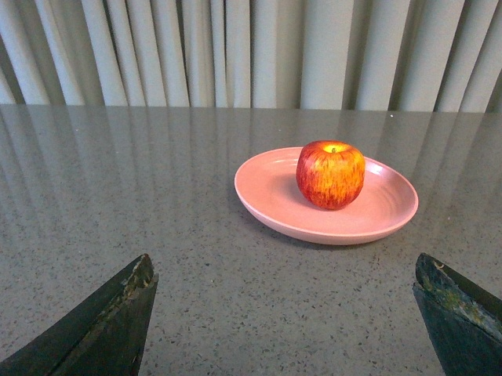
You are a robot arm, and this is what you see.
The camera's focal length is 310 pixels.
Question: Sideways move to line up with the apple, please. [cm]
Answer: Right: 6.8cm

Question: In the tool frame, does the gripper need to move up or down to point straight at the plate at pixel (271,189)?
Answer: Down

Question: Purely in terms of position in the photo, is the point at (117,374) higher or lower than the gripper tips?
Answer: Lower

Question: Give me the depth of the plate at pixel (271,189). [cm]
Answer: 37.4cm

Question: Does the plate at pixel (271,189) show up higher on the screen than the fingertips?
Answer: Yes

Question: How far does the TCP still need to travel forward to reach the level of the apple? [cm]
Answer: 19.4cm

